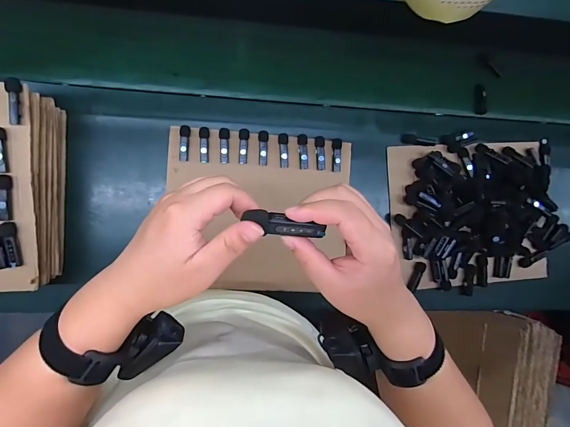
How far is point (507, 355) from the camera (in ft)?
2.790

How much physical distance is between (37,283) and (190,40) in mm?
562

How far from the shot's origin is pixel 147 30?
67.8cm

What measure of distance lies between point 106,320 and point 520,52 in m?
0.909

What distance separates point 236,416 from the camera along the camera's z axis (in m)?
0.228

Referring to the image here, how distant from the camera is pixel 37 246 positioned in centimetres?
49.6

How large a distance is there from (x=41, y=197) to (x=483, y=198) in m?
0.776

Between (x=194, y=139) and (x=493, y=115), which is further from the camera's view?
(x=493, y=115)

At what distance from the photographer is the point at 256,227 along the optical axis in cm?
23.2

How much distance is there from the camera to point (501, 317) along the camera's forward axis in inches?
33.95

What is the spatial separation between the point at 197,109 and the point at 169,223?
46.9 cm

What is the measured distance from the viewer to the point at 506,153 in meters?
0.742

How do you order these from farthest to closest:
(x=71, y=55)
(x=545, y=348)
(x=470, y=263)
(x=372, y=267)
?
(x=545, y=348) → (x=470, y=263) → (x=71, y=55) → (x=372, y=267)

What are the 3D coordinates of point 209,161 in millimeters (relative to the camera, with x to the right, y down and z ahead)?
(-142, -99, 623)

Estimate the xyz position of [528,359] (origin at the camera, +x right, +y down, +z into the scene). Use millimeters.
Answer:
(558, 333, 833)

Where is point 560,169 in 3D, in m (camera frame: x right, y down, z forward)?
(0.627, -0.103, 0.807)

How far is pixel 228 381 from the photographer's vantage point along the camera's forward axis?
0.842ft

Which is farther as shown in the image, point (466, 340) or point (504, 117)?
point (466, 340)

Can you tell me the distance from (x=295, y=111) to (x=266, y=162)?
0.380ft

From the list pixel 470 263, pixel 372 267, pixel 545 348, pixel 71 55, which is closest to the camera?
pixel 372 267

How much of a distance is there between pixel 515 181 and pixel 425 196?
20.4cm

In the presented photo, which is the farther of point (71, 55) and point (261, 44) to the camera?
point (261, 44)

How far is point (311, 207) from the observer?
0.804 feet
